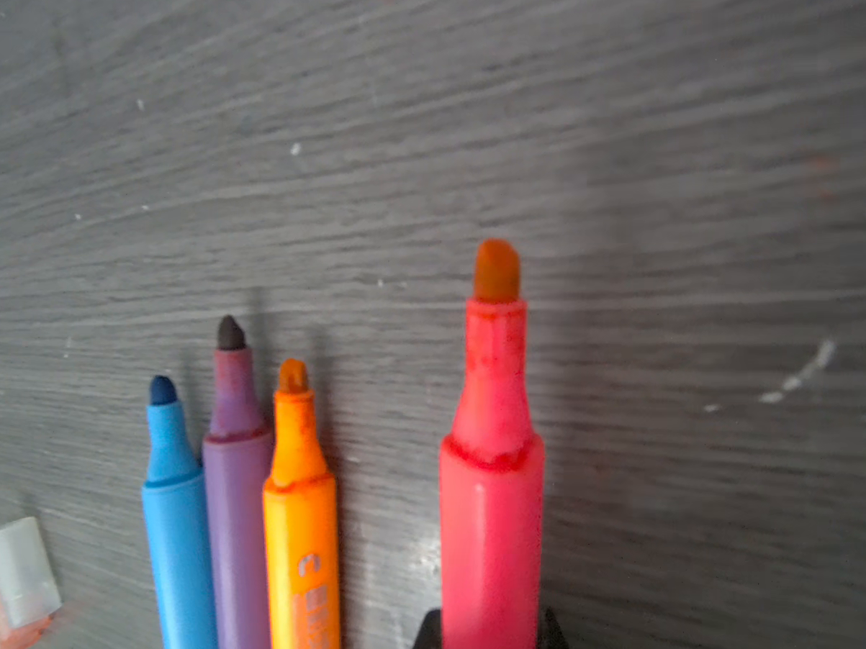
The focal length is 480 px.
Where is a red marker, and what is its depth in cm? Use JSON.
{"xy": [491, 450], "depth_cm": 6.2}
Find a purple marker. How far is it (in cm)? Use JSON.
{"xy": [237, 450], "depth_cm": 10.9}
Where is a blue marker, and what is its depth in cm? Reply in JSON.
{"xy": [174, 488], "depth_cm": 12.5}
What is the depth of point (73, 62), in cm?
12.9
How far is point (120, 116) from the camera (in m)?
0.124
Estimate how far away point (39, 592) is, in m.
0.185
